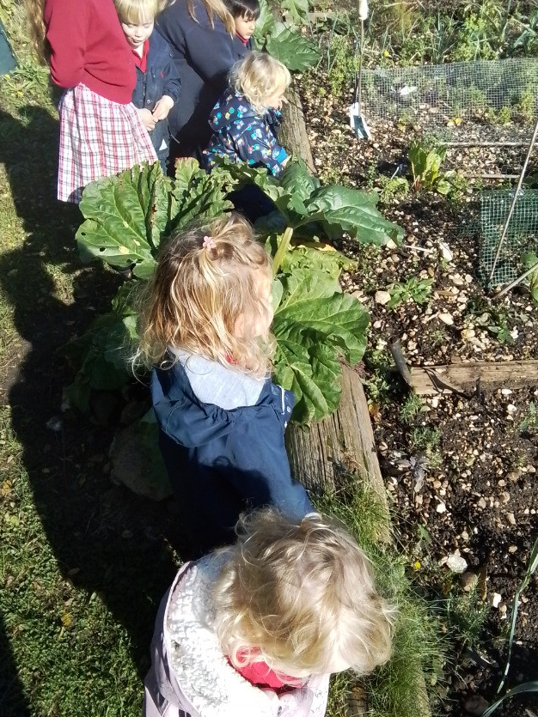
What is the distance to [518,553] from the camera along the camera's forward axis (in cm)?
265

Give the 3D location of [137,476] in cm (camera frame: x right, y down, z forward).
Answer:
(-59, 53, 289)

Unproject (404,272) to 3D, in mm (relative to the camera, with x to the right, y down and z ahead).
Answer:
(812, -514, 3829)

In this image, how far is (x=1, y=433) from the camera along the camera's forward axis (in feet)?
10.6

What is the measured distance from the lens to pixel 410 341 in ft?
11.4

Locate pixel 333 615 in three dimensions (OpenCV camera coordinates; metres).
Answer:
(0.14, 0.57, 1.40)

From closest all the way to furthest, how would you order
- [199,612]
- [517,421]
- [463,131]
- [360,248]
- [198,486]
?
[199,612], [198,486], [517,421], [360,248], [463,131]

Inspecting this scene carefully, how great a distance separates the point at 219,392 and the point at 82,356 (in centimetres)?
149

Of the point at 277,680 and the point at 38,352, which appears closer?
the point at 277,680

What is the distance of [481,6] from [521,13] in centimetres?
42

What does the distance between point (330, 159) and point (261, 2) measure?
1.76 meters

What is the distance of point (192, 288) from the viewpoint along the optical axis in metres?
1.75

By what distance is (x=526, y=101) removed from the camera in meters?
4.85

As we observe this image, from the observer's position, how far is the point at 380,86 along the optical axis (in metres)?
5.12

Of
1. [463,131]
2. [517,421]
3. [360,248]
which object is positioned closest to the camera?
[517,421]

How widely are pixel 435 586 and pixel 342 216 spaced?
5.45 feet

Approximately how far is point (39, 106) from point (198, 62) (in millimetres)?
1853

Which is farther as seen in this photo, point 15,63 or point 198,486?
point 15,63

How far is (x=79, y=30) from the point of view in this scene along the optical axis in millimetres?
3170

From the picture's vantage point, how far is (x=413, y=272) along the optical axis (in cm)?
382

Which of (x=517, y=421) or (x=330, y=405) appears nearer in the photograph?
(x=330, y=405)

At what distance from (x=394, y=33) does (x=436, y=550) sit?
15.8 ft

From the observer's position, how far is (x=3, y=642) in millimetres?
2577
